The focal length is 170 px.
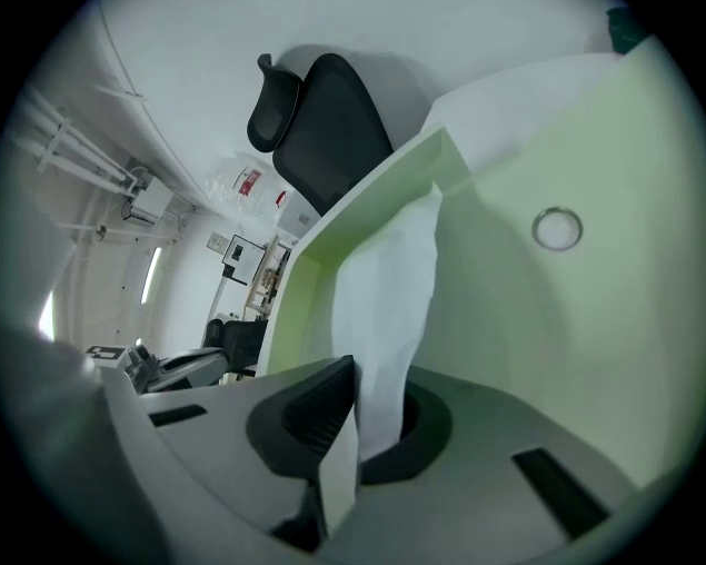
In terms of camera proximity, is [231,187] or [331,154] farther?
[231,187]

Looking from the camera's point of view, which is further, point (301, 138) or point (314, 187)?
point (314, 187)

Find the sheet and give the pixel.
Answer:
(385,298)

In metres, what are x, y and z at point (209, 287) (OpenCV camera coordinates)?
(-4.354, 0.180, 4.205)

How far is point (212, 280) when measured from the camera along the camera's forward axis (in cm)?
422.7

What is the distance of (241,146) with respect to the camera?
670 mm

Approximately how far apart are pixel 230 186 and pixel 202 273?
5.000 m

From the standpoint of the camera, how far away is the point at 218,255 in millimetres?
4213

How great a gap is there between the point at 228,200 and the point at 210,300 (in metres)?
5.125

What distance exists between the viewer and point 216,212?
3.861 meters

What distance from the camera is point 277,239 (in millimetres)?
1937

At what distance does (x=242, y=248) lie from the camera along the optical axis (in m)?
2.046

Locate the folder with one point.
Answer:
(532,321)

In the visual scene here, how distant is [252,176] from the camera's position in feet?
2.620

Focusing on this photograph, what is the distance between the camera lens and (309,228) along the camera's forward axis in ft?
3.338

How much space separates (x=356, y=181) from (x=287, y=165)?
331mm

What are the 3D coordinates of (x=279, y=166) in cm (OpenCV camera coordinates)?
(-30.3, -47.6, 57.3)

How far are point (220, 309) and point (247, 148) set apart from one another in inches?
216.01

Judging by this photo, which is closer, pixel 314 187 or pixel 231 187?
pixel 314 187
